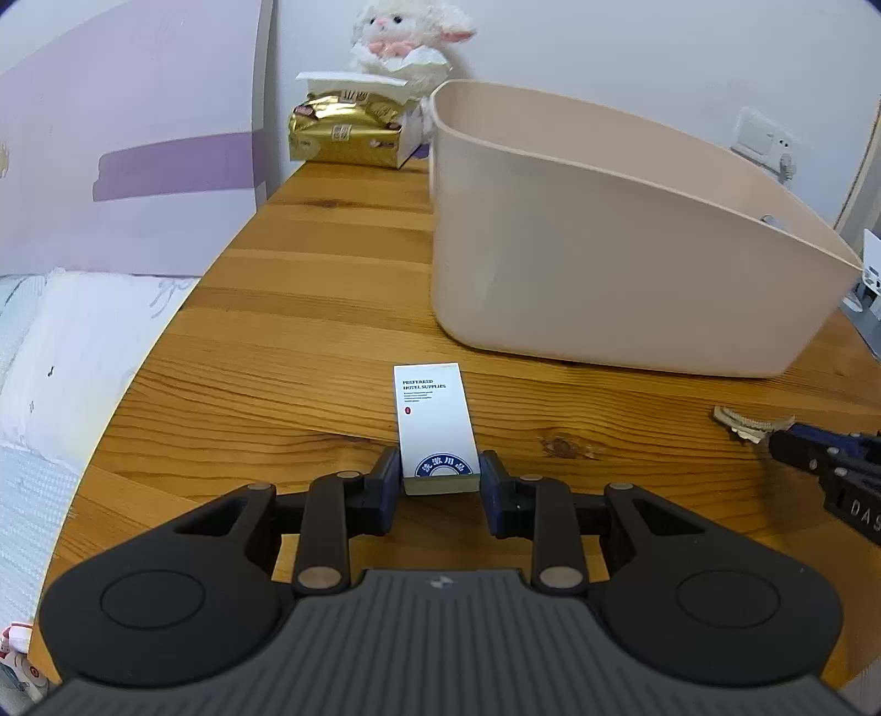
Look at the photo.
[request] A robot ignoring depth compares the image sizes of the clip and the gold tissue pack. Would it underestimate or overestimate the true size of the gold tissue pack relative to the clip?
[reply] underestimate
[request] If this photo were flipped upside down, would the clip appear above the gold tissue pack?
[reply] yes
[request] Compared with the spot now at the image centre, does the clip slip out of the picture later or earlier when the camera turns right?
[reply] later
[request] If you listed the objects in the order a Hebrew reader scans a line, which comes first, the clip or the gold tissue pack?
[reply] the clip
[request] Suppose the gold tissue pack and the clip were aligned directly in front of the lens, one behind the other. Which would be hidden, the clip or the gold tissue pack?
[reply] the gold tissue pack
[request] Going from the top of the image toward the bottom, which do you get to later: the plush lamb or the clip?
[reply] the clip
